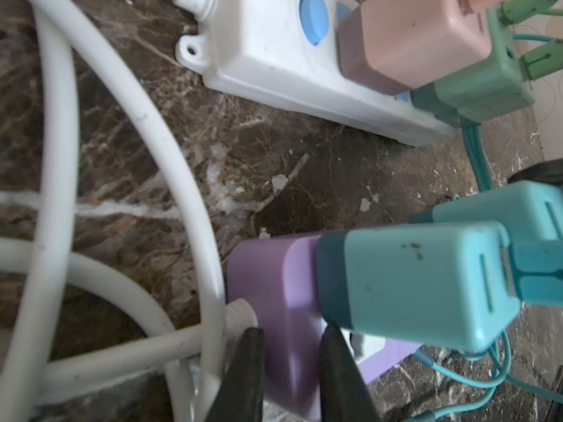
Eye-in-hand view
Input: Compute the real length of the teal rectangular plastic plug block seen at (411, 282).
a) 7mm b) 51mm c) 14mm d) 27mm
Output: b
